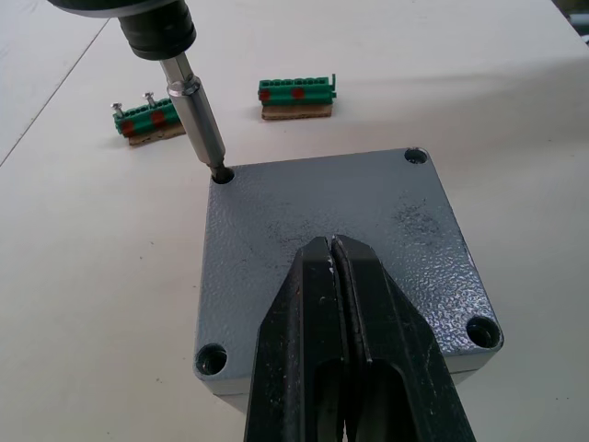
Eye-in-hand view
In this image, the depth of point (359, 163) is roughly 12.8cm.
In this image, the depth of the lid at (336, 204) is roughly 11.8cm.
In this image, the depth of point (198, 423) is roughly 10.5cm.
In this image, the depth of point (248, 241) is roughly 11.1cm.
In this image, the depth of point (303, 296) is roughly 7.0cm.
